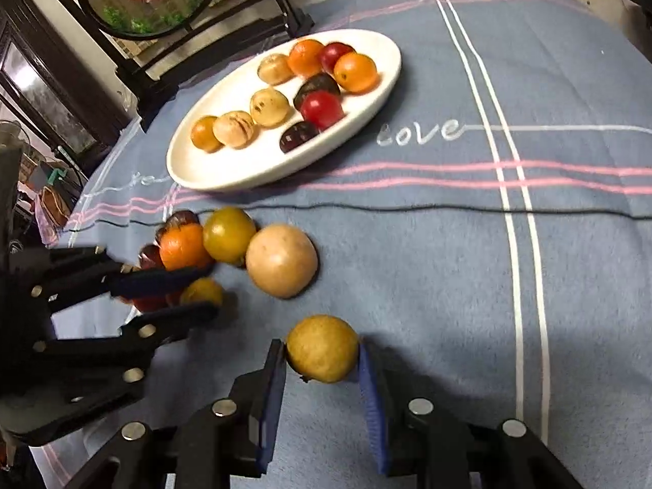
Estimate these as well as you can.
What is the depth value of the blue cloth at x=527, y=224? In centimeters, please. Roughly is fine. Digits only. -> 14
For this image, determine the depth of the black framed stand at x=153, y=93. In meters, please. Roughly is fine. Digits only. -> 0.50
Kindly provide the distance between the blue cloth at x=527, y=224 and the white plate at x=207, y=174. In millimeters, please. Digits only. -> 269
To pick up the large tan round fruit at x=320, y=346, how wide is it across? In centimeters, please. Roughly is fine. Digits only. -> 3
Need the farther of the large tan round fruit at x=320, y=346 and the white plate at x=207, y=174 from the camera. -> white plate
